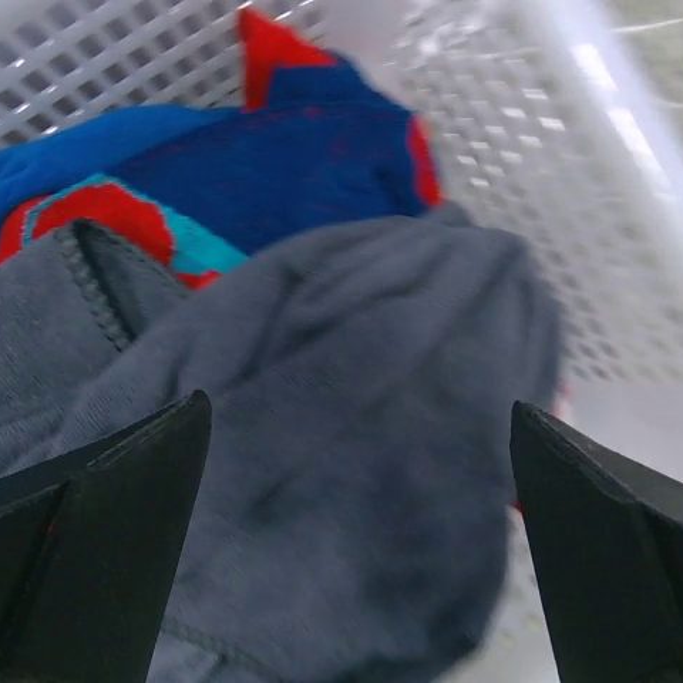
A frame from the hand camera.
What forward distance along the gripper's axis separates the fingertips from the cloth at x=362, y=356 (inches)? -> Estimated 1.1 inches.
